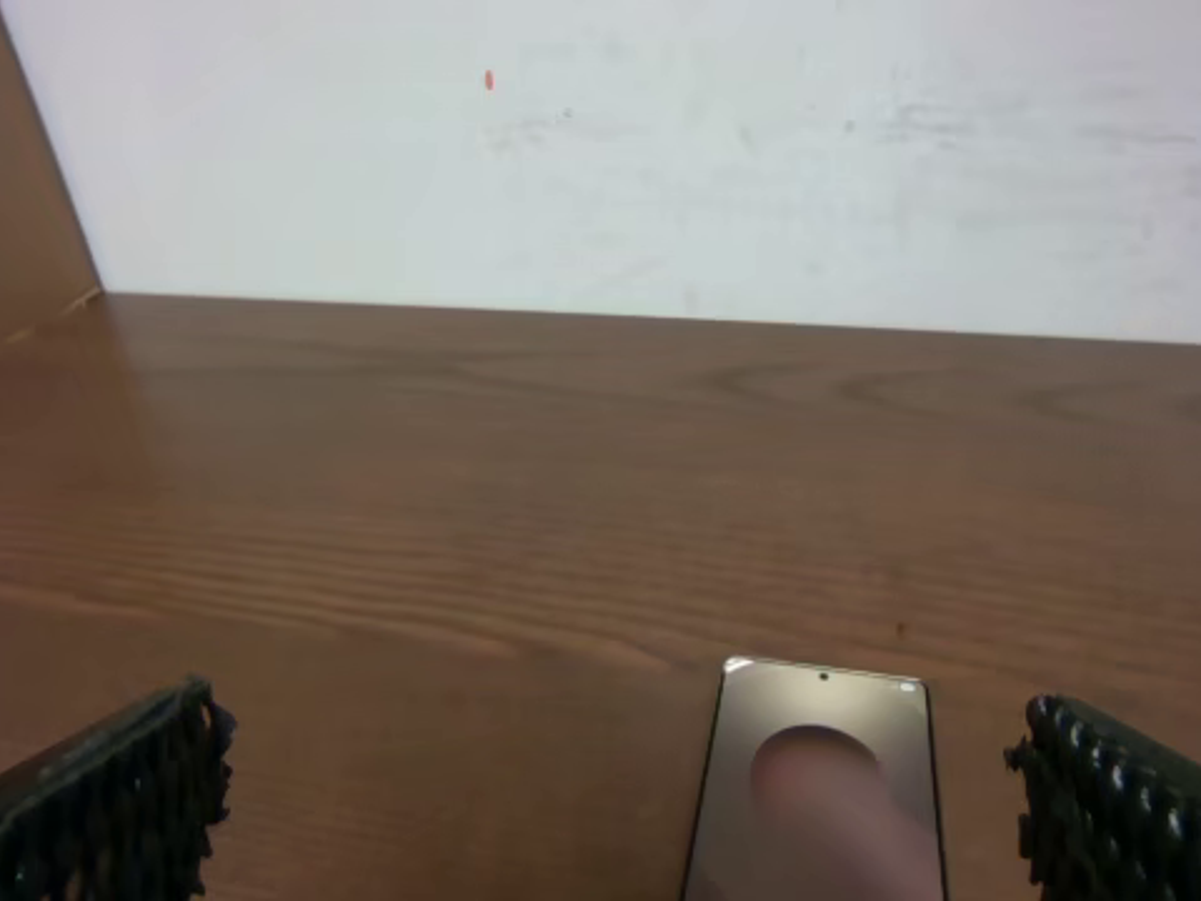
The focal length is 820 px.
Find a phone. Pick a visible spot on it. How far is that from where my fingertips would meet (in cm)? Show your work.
Where the fingertips would meet: pixel (633, 740), depth: about 9.5 cm
Phone: pixel (816, 829), depth: about 25.9 cm
Ahead = object depth - fingertip depth = 25.9 - 9.5 = 16.4 cm
Right of the fingertips: about 5.7 cm
Down from the fingertips: about 8.7 cm
Distance = sqrt(ahead^2 + right^2 + down^2) = sqrt(16.4^2 + 5.7^2 + 8.7^2) = 19.4 cm
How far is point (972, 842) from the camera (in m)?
0.259
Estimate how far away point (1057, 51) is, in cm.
49.7
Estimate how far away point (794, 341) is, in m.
0.585
